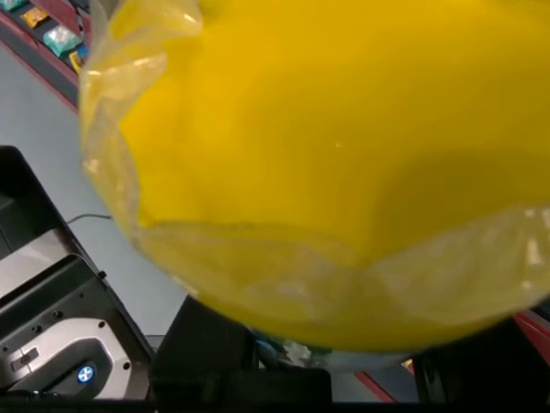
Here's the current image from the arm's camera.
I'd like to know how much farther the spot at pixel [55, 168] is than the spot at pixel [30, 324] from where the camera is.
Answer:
132.6 cm
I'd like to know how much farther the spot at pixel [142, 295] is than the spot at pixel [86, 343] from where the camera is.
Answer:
95.5 cm
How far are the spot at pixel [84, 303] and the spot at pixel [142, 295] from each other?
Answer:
97.6 cm
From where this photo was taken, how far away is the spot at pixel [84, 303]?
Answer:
47.3 cm
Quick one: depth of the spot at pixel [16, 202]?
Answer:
53.2 cm
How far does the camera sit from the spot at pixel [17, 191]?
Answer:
54.3 cm
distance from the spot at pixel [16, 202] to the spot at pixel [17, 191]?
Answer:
2.0 cm
